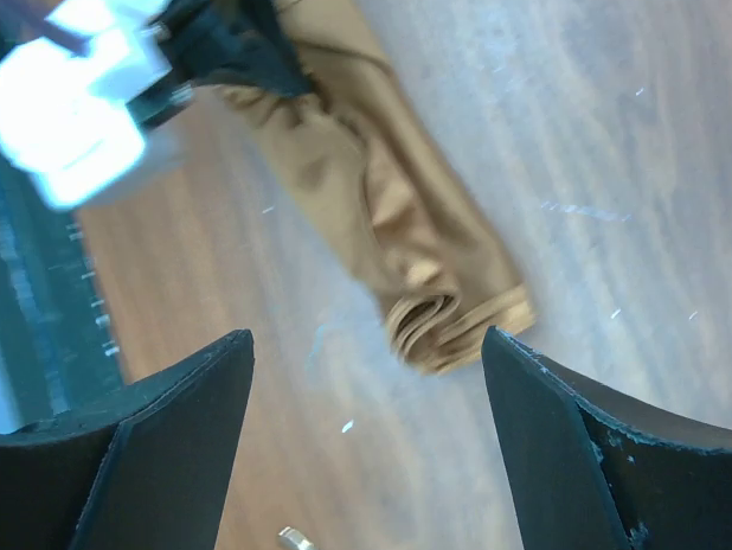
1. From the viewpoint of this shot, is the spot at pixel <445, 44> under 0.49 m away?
Yes
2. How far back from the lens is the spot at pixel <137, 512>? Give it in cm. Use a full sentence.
The spot at pixel <137, 512> sits 7.6 cm from the camera.
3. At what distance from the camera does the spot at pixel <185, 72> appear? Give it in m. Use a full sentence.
Measured from the camera, the spot at pixel <185, 72> is 0.192 m away.
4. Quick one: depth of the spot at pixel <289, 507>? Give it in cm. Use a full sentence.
Along the camera's viewing axis, the spot at pixel <289, 507> is 31.9 cm out.
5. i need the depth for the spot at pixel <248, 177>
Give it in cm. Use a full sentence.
The spot at pixel <248, 177> has a depth from the camera of 31.4 cm.
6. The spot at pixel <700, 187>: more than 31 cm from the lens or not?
No
